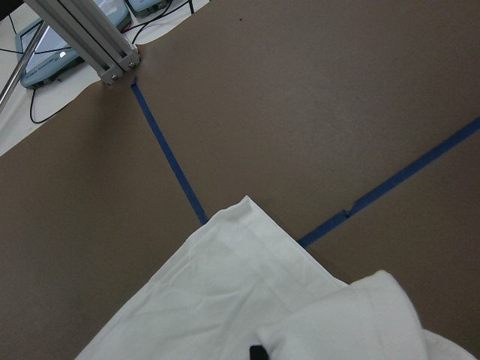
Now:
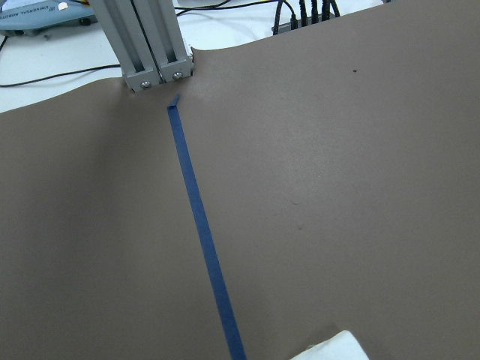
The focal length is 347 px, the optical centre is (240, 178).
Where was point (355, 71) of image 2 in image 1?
[241, 19]
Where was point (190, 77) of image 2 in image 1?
[140, 63]
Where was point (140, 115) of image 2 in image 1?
[117, 97]
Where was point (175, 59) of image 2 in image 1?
[125, 54]
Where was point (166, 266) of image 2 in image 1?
[147, 171]
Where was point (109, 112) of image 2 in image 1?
[99, 102]
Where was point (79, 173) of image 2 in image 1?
[90, 142]
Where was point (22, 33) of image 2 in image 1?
[43, 83]
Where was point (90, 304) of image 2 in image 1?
[110, 204]
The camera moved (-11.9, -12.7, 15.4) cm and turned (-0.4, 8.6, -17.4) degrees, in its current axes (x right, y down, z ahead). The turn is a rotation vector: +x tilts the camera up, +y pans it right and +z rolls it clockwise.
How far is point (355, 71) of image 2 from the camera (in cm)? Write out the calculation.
Match in image 1: (241, 19)
Lens distortion: small
Corrected for the turn = (241, 19) rotated by (0.4, -8.6, 17.4) degrees = (238, 16)
Disparity in x = 238 − 355 = -117 px
Pixels from centre = 238 − 240 = -2 px
Depth = (focal length × move right − pixels from centre × move ahead) ÷ disparity = (347 × (-11.9) − (-2) × 15.4) ÷ (-117) = (-4129.3 − (-30.8)) ÷ (-117) = -4098.5 ÷ (-117) = 35.0 cm
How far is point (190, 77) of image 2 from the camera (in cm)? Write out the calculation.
Match in image 1: (140, 63)
Lens distortion: small
Corrected for the turn = (140, 63) rotated by (0.4, -8.6, 17.4) degrees = (124, 21)
Disparity in x = 124 − 190 = -66 px
Pixels from centre = 124 − 240 = -116 px
Depth = (focal length × move right − pixels from centre × move ahead) ÷ disparity = (347 × (-11.9) − (-116) × 15.4) ÷ (-66) = (-4129.3 − (-1786.4)) ÷ (-66) = -2342.9 ÷ (-66) = 35.5 cm
